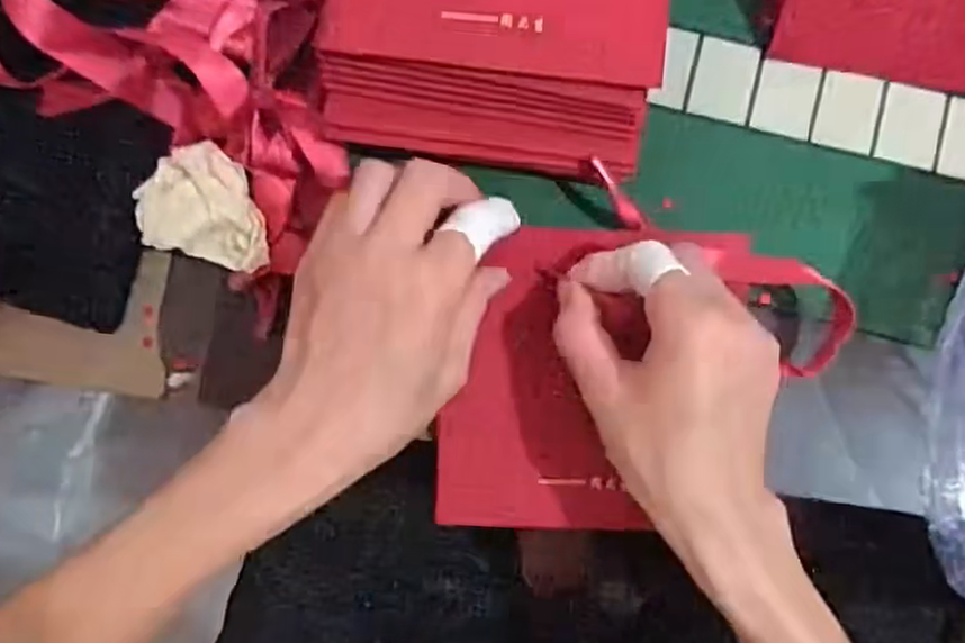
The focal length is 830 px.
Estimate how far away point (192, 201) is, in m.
0.376
